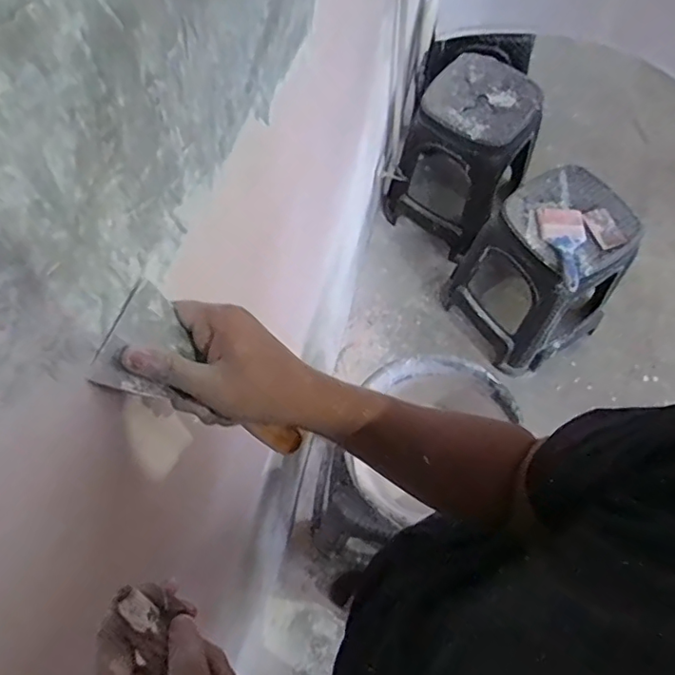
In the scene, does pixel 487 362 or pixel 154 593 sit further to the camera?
pixel 487 362

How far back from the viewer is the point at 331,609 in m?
1.434

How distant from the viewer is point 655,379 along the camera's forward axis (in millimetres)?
1654

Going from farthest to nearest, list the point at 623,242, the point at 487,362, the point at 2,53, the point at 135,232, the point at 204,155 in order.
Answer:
the point at 487,362
the point at 623,242
the point at 204,155
the point at 135,232
the point at 2,53

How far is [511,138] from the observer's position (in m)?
1.459

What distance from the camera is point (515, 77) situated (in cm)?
150.1

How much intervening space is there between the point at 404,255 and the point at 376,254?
0.363ft

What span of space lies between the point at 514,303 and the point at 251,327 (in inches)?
57.24

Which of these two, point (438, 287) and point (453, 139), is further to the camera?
point (438, 287)

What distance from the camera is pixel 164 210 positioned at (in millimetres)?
372

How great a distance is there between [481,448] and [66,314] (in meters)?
0.330

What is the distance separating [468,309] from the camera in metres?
1.635

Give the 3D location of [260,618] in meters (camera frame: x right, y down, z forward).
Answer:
(-0.196, 0.711, 1.399)

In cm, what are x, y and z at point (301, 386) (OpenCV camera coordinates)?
(-2.5, 3.4, 38.2)

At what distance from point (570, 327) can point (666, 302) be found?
0.400 metres

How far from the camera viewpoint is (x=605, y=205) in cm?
136.7

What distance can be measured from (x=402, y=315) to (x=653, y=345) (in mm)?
807

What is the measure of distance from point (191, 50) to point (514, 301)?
1.480 m

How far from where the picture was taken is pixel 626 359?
1691 millimetres

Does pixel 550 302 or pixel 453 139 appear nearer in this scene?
pixel 550 302

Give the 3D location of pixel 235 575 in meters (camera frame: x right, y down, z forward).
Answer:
(-0.176, 0.410, 0.953)

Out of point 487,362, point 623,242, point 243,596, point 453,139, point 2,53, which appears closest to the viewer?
point 2,53

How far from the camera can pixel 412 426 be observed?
428 millimetres
